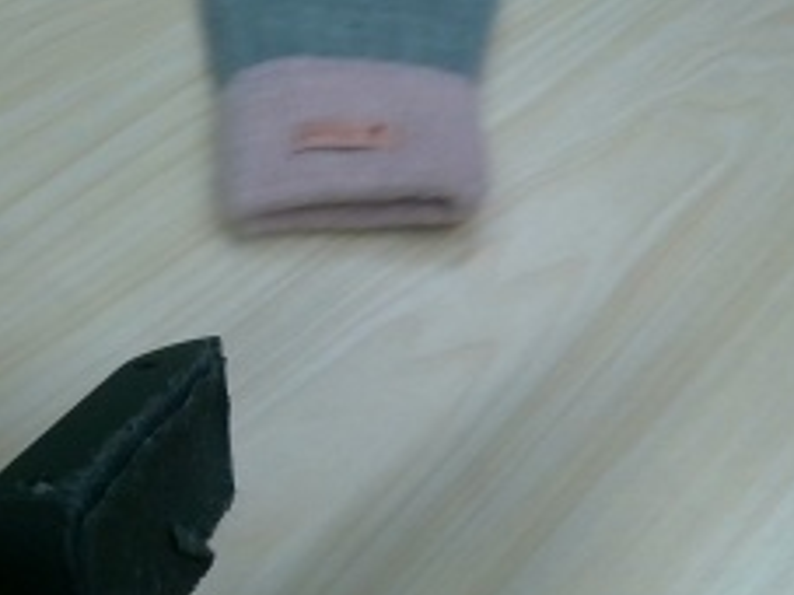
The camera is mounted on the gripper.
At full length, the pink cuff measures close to 8 cm.
